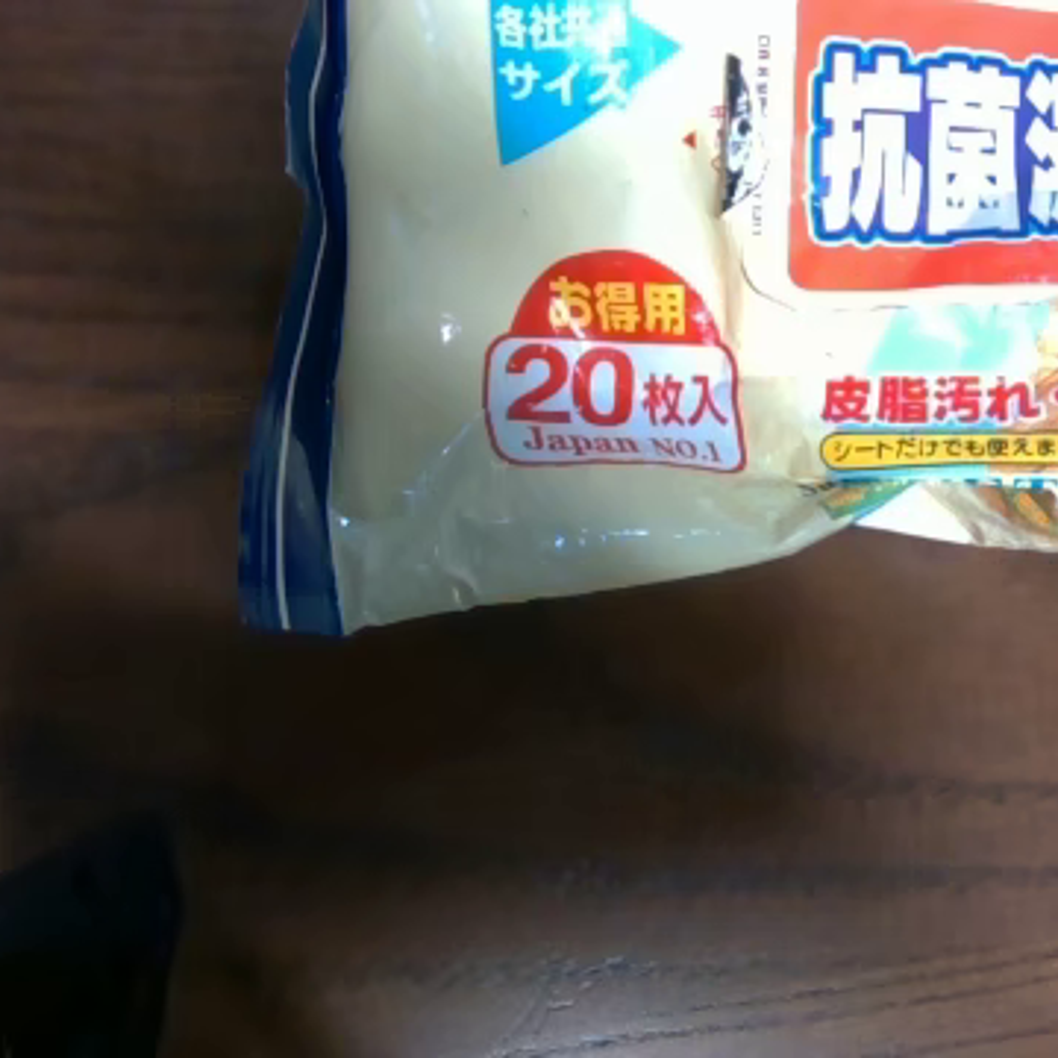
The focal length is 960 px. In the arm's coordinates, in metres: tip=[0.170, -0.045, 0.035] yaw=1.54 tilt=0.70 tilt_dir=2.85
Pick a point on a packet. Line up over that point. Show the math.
Packet: pixel (1015, 274)
Where the gripper would land: (554, 826)
Gap right in the picture: about 0.056 m
Gap up in the picture: about 0.076 m
Picture right, in the arm's axes = (cos(yaw), sin(yaw)) = (cos(1.54), sin(1.54)) = (0.031, 1.000)
Picture up, in the arm's axes = (-sin(yaw), cos(yaw)) = (-1.000, 0.031)
Move = gap right * picture right + gap up * picture up = 0.056 * (0.031, 1.000) + 0.076 * (-1.000, 0.031) = (-0.074, 0.058) m
Target = tip + move = (0.170, -0.045) + (-0.074, 0.058) = (0.096, 0.013) m
Length of the move = sqrt((-0.074)^2 + 0.058^2) = 0.094 m
Lined up before moving (within 0.02 m)? 0.094 >= 0.02, so no
